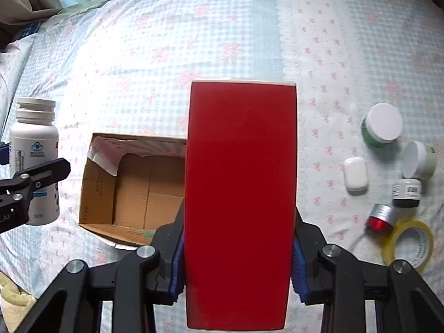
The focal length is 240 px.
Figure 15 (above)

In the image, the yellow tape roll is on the right.
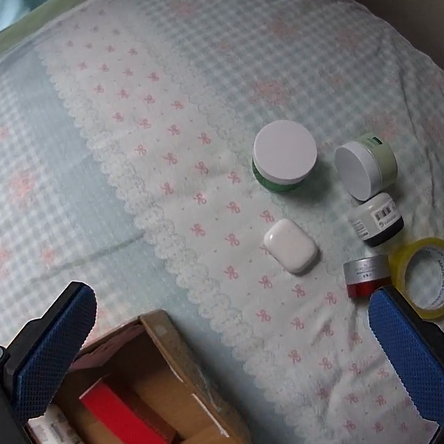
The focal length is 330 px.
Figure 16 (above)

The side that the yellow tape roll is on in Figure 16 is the right.
